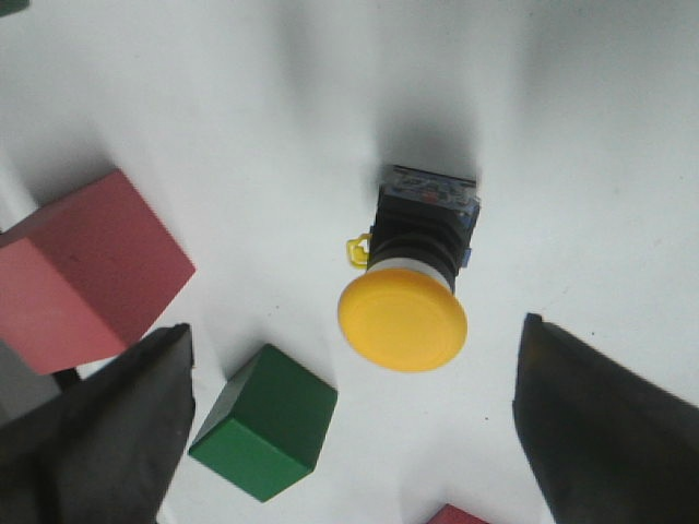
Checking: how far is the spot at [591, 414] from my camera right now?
Approx. 3.4 in.

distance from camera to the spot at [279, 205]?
Approx. 9.2 in.

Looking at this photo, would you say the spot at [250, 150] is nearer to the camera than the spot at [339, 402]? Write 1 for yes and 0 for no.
1

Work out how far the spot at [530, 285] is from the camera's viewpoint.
Approx. 8.8 in.

